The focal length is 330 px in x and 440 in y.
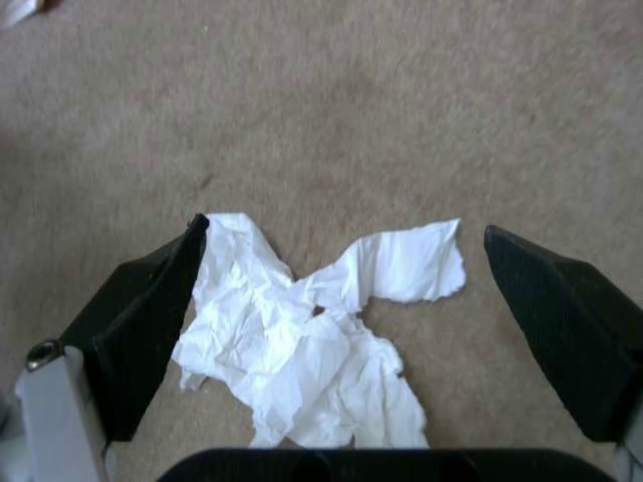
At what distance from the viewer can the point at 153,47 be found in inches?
12.46

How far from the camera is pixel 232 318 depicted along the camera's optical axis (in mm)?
206

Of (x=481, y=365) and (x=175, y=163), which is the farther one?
(x=175, y=163)

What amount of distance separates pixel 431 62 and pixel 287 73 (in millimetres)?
114

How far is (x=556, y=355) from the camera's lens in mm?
86

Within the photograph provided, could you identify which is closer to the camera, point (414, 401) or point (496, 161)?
point (414, 401)

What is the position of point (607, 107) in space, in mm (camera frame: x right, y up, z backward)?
(183, 66, -209)

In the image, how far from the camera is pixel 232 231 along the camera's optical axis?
8.84 inches

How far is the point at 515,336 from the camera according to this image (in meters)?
0.181

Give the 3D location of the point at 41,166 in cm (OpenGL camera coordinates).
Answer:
(-25.8, 5.4, -29.9)

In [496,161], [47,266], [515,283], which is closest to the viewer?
[515,283]

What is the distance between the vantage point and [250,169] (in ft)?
0.819

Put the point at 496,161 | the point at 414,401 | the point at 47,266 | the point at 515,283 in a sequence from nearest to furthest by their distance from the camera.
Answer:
the point at 515,283, the point at 414,401, the point at 496,161, the point at 47,266

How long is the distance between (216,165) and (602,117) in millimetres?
268

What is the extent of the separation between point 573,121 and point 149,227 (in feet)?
0.999

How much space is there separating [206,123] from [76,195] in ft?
0.406

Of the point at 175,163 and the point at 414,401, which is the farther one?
the point at 175,163

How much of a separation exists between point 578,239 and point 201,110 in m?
0.279

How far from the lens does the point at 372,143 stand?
235 millimetres

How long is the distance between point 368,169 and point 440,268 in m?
0.072

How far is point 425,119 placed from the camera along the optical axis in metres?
0.233

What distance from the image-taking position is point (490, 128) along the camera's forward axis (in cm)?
22.0

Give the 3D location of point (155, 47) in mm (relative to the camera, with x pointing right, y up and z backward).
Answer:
(-163, 143, -316)
